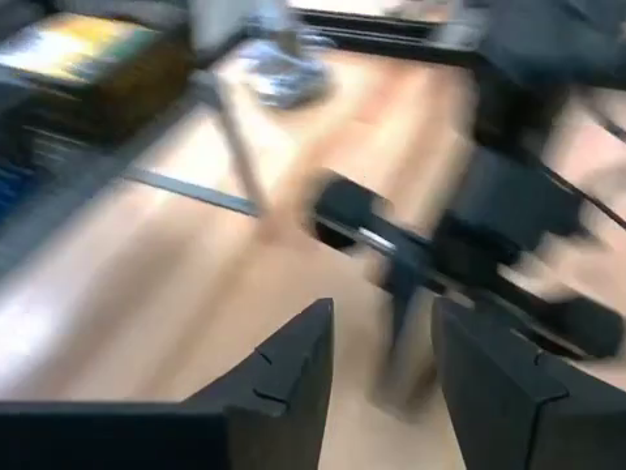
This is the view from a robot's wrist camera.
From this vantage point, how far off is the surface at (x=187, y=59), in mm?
about 274 millimetres
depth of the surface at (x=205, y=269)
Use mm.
about 368 millimetres
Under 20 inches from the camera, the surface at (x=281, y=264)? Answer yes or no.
yes
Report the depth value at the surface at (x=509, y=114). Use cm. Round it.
about 21 centimetres
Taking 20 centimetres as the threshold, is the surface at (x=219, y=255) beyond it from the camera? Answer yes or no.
yes
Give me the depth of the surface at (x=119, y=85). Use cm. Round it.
about 24 centimetres
